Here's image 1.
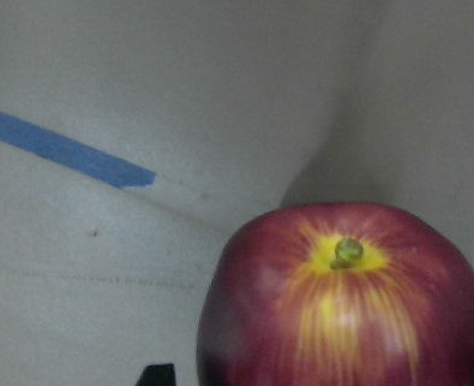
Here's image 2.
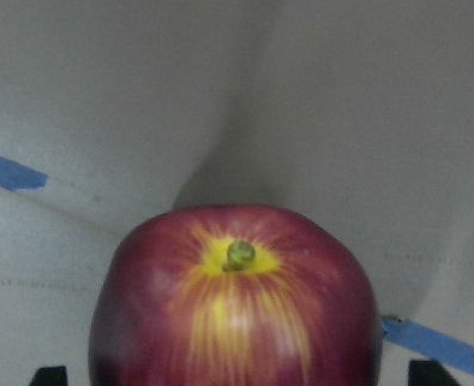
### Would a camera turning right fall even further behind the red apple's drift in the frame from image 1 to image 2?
yes

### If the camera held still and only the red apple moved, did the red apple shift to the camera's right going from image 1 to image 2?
no

